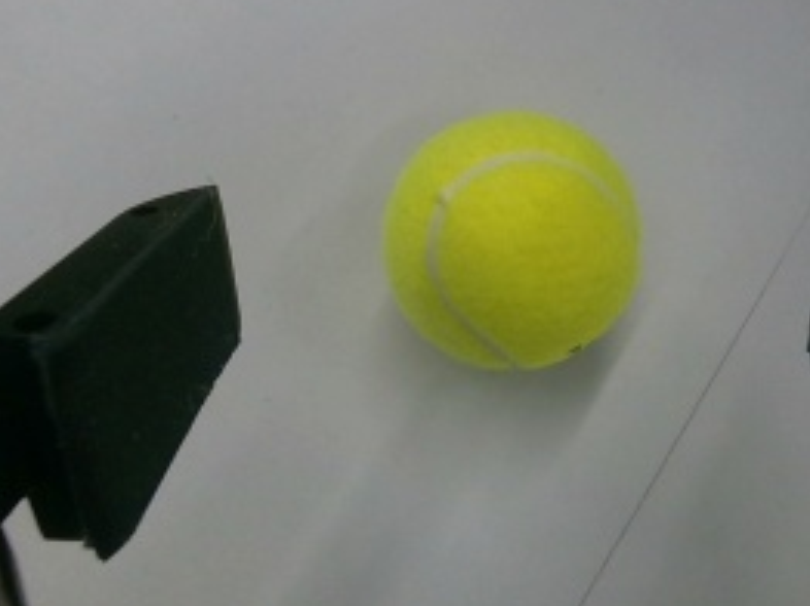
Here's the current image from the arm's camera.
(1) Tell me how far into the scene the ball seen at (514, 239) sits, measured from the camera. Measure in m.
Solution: Around 0.145 m.
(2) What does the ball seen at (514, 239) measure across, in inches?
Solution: Around 2.4 in.
